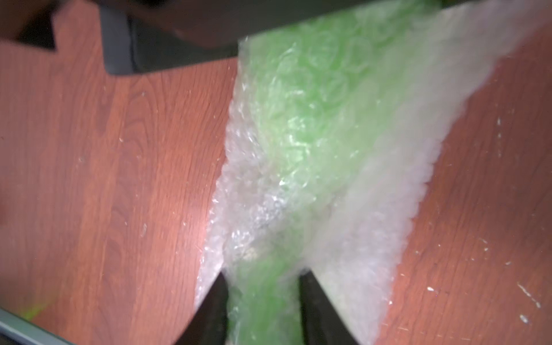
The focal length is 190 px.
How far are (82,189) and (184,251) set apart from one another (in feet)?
0.369

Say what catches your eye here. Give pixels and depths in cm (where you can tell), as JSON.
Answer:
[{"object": "wrapped green goblet", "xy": [314, 99]}, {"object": "table", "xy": [119, 179], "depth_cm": 17.3}]

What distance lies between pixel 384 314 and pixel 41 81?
1.131 ft

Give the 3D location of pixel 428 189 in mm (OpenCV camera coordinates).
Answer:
(109, 12, 132)

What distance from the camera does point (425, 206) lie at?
5.22 inches

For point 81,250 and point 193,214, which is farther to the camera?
point 81,250

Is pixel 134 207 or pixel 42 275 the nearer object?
pixel 134 207

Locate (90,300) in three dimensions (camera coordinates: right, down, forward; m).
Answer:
(-0.171, 0.118, 0.186)

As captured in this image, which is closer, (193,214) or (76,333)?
(193,214)

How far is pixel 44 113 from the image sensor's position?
18.0 cm

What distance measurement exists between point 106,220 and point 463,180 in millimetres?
285

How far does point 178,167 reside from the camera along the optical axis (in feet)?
0.535

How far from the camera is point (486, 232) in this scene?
0.128 m

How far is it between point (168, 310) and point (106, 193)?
0.371ft

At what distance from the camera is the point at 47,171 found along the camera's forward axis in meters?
0.184

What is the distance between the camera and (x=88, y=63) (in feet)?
0.560

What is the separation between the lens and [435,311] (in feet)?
0.446

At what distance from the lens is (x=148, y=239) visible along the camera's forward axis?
0.172 m
